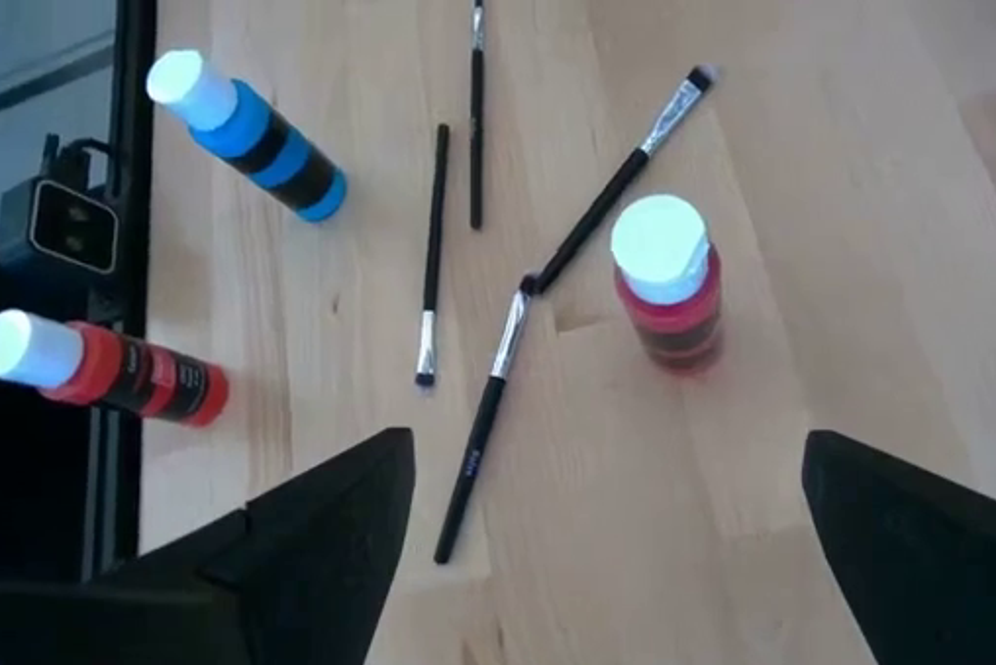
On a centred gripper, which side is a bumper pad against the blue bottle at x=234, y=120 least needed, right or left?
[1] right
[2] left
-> 1
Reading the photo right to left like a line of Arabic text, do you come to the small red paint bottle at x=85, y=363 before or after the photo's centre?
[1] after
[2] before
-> 1
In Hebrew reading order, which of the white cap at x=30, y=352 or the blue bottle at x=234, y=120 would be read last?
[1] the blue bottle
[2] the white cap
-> 2
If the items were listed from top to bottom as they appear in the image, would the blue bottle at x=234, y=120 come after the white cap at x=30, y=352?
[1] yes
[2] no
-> 2
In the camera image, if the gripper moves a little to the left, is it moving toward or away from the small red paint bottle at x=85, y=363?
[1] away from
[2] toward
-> 2
